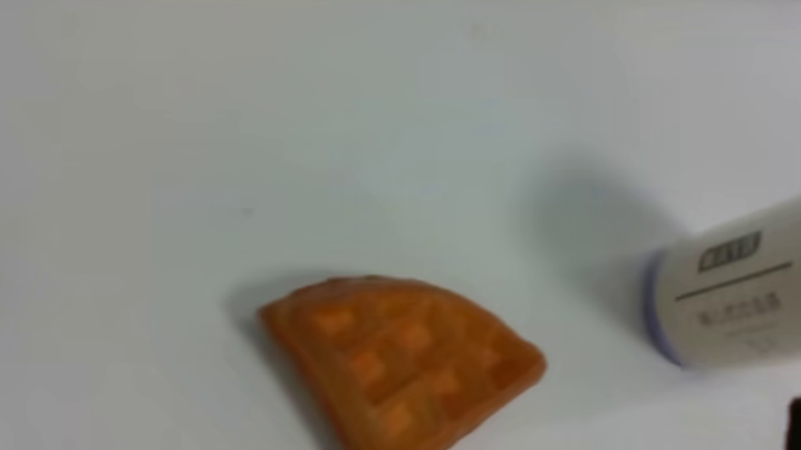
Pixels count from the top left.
[request] how wide the bakery is?
[reply] About 7.1 centimetres
[request] what is distance between the purple-lidded canister at pixel (x=747, y=286) and the bakery at pixel (x=403, y=378)
[reply] About 13.6 centimetres
